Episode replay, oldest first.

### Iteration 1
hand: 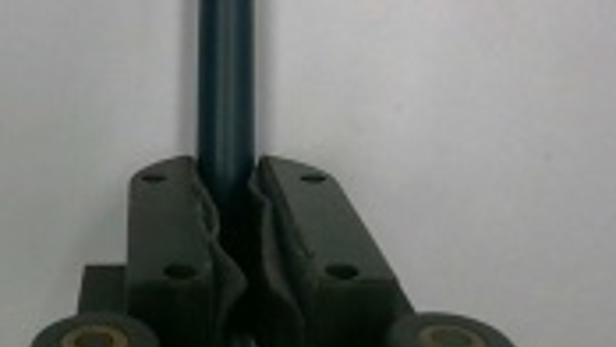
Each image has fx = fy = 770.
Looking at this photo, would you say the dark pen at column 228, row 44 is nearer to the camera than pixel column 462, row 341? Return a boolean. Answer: false
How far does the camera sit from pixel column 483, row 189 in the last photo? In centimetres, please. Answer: 11.4 cm

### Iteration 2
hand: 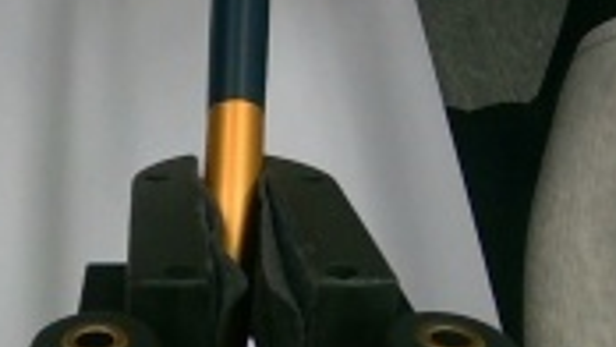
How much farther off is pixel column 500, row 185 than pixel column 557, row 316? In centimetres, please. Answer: 6.3 cm
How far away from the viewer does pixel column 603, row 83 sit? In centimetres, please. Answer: 32.1 cm
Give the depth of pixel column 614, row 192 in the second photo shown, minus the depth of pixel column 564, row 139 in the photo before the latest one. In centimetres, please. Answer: 18.0 cm
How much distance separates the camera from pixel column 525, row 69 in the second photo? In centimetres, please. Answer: 122.7 cm
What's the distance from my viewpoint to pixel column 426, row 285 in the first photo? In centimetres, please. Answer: 11.5 cm
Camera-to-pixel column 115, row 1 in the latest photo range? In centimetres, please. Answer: 27.2 cm
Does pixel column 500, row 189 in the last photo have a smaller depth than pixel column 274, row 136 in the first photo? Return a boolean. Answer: false
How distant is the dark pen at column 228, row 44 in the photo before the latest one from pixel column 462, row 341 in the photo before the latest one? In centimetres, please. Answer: 5.0 cm
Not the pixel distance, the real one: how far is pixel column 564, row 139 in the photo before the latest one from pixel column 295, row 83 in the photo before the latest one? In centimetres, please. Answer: 3.8 cm
